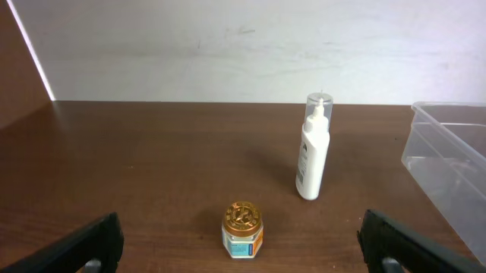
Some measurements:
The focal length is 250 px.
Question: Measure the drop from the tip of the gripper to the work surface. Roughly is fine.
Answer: approx. 17 cm

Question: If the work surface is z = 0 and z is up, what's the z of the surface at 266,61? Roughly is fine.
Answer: approx. 11 cm

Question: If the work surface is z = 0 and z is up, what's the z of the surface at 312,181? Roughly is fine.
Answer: approx. 4 cm

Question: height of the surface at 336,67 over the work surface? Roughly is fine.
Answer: approx. 9 cm

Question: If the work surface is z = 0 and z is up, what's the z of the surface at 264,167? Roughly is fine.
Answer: approx. 0 cm

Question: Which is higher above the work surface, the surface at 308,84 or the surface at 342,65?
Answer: the surface at 342,65

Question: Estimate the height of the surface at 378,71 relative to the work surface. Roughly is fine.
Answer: approx. 9 cm

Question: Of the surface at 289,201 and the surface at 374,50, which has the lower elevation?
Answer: the surface at 289,201

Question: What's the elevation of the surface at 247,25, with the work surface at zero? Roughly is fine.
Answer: approx. 19 cm

